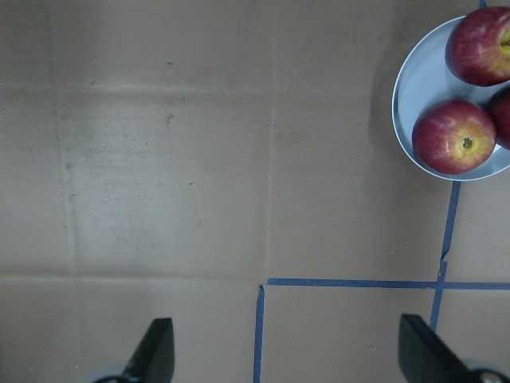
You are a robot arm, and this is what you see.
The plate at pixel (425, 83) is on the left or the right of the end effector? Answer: right
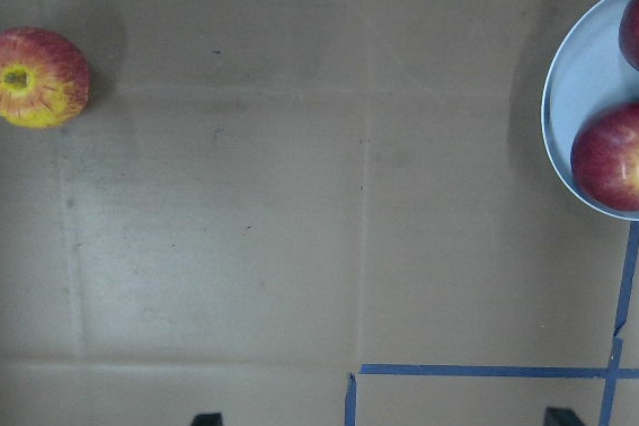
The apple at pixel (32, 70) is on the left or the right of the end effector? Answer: left
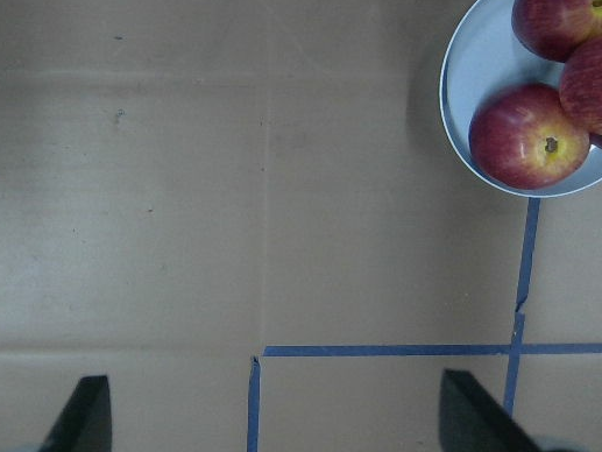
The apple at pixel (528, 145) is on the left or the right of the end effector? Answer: right
